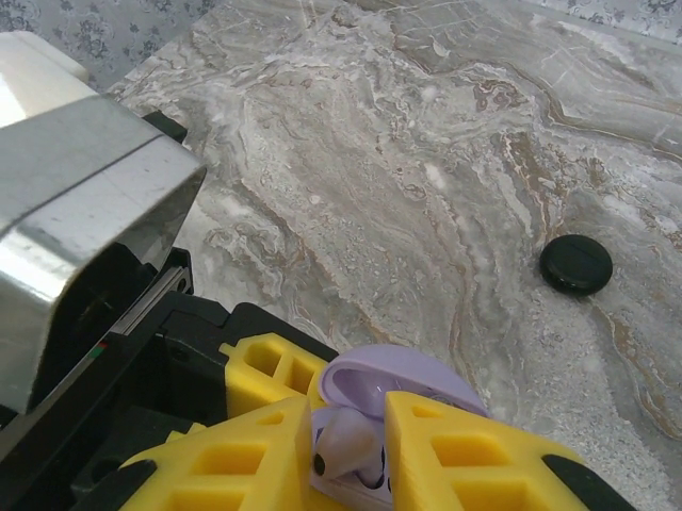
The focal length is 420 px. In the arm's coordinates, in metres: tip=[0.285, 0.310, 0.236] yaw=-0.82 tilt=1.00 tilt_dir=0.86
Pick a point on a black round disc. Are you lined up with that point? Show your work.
Black round disc: pixel (577, 265)
Spot straight below the gripper: (351, 418)
Offset right in the image ~ 0.141 m
Offset up in the image ~ 0.132 m
Image right, in the arm's axes = (cos(yaw), sin(yaw)) = (cos(-0.82), sin(-0.82)) = (0.682, -0.731)
Image up, in the arm's axes = (-sin(yaw), cos(yaw)) = (0.731, 0.682)
Move = offset right * image right + offset up * image up = 0.141 * (0.682, -0.731) + 0.132 * (0.731, 0.682) = (0.193, -0.013) m
New position = tip + move = (0.285, 0.310) + (0.193, -0.013) = (0.478, 0.297) m
Distance to move = sqrt(0.193**2 + (-0.013)**2) = 0.193 m
Lined up (within 0.02 m)? 0.193 >= 0.02, so no
